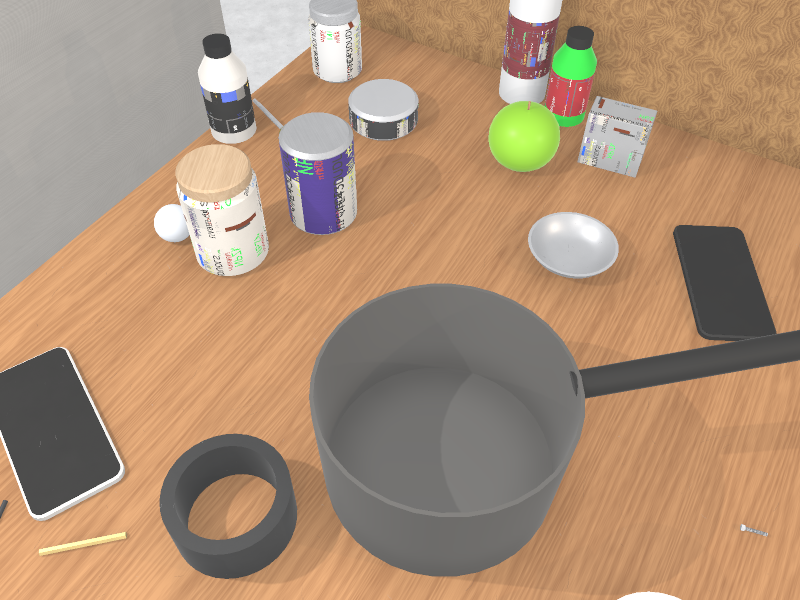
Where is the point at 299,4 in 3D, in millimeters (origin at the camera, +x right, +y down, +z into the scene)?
(-372, -1093, 2782)

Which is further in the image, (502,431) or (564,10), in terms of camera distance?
(564,10)

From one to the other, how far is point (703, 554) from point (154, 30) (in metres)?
1.012

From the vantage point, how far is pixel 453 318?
0.639 m

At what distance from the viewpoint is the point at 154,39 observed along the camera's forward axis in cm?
113.7

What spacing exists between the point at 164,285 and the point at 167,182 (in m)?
0.158

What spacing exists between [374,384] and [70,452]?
0.263m

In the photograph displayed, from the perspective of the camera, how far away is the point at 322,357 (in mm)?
568

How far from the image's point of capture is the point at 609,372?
0.552m

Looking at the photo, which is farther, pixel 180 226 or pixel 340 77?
pixel 340 77

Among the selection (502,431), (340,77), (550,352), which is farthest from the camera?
(340,77)

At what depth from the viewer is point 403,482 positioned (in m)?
0.619

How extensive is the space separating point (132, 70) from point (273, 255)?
52.1 cm

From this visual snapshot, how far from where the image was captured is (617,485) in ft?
2.044

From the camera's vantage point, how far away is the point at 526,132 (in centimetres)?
81.9

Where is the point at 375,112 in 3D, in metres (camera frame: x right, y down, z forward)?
(-0.029, -0.222, 0.889)

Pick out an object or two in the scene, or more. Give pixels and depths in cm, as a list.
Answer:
- pot (468, 420): 65.7 cm

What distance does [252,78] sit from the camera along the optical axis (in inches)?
97.56
